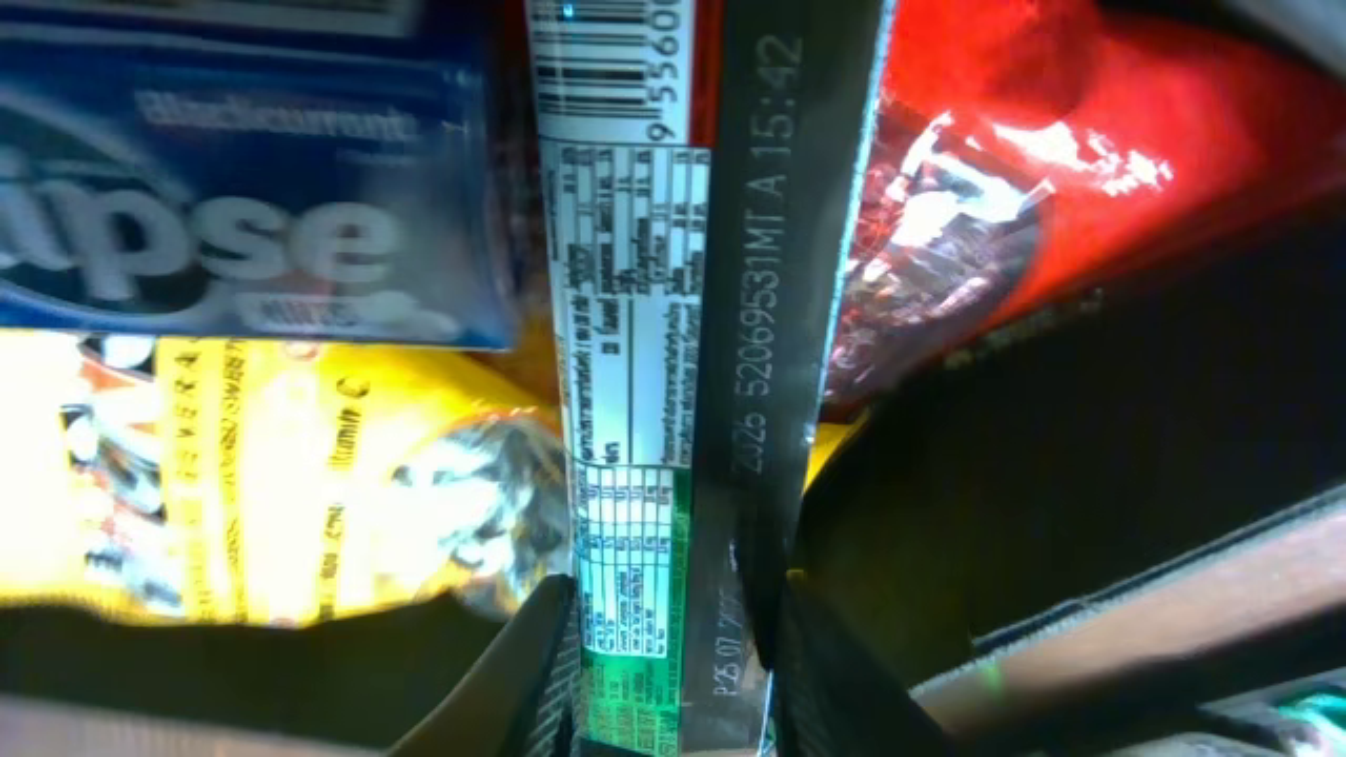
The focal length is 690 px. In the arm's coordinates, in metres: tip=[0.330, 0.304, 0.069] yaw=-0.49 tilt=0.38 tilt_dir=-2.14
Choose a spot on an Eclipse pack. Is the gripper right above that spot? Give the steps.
Eclipse pack: pixel (232, 211)
Spot straight below the gripper: (665, 625)
Error right in the image ~ -0.040 m
Error up in the image ~ 0.059 m
Image right, in the arm's axes = (cos(yaw), sin(yaw)) = (cos(-0.49), sin(-0.49)) = (0.882, -0.471)
Image up, in the arm's axes = (-sin(yaw), cos(yaw)) = (0.471, 0.882)
Move = error right * image right + error up * image up = -0.040 * (0.882, -0.471) + 0.059 * (0.471, 0.882) = (-0.007, 0.071) m
New position = tip + move = (0.330, 0.304) + (-0.007, 0.071) = (0.323, 0.375) m
Length of the move = sqrt((-0.007)**2 + 0.071**2) = 0.071 m
Lined up (within 0.02 m)? 0.071 >= 0.02, so no
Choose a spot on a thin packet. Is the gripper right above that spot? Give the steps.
Thin packet: pixel (629, 421)
Spot straight below the gripper: (665, 625)
Error right in the image ~ -0.004 m
Error up in the image ~ 0.033 m
Image right, in the arm's axes = (cos(yaw), sin(yaw)) = (cos(-0.49), sin(-0.49)) = (0.882, -0.471)
Image up, in the arm's axes = (-sin(yaw), cos(yaw)) = (0.471, 0.882)
Move = error right * image right + error up * image up = -0.004 * (0.882, -0.471) + 0.033 * (0.471, 0.882) = (0.012, 0.031) m
New position = tip + move = (0.330, 0.304) + (0.012, 0.031) = (0.342, 0.335) m
Length of the move = sqrt(0.012**2 + 0.031**2) = 0.033 m
Lined up (within 0.02 m)? 0.033 >= 0.02, so no
